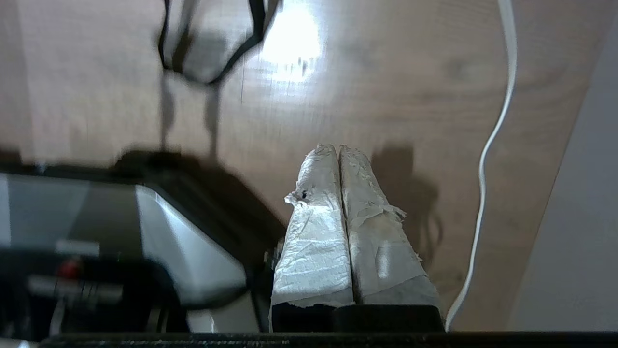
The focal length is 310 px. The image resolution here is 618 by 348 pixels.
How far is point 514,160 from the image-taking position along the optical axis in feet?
1.880

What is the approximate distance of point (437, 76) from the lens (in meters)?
0.547

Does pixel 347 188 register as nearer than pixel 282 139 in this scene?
Yes

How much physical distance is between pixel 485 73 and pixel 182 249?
566 millimetres

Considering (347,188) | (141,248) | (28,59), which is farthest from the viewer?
(28,59)

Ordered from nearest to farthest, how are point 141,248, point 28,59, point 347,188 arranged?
point 347,188, point 141,248, point 28,59

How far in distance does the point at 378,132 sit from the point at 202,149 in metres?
0.341

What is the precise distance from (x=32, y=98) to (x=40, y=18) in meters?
0.152

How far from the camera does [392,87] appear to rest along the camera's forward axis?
21.95 inches

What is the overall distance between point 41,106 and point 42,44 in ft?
0.381

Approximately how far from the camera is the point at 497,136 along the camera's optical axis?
1.851 feet

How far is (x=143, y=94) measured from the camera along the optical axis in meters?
0.592

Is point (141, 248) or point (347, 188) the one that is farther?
point (141, 248)

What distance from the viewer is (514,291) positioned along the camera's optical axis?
638 millimetres

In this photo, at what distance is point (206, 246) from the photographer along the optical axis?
0.414 metres

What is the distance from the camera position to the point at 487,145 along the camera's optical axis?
1.864 ft

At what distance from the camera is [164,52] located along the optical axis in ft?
1.870

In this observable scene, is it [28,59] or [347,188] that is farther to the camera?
[28,59]

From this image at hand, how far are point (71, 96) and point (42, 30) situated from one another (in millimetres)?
124

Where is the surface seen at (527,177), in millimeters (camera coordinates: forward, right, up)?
(579, 404, -3)

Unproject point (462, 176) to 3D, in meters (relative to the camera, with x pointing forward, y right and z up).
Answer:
(0.586, 0.284, -0.002)

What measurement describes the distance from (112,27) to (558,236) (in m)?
0.899

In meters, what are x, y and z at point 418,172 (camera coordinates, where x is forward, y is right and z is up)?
(0.590, 0.202, 0.005)
